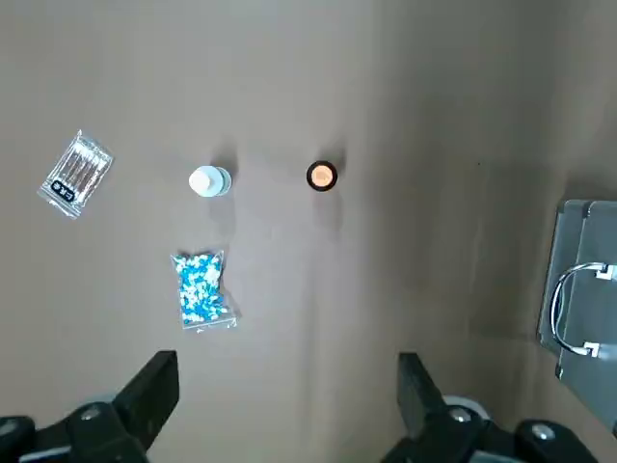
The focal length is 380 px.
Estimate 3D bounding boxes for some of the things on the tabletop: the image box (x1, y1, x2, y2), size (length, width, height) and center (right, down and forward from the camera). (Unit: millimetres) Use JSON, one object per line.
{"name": "white capped bottle", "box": [189, 166, 231, 198], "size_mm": [42, 39, 100], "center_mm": [-143, -74, 563]}
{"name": "blue white capsule bag", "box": [172, 251, 237, 332], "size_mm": [131, 89, 17], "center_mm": [-176, 102, 629]}

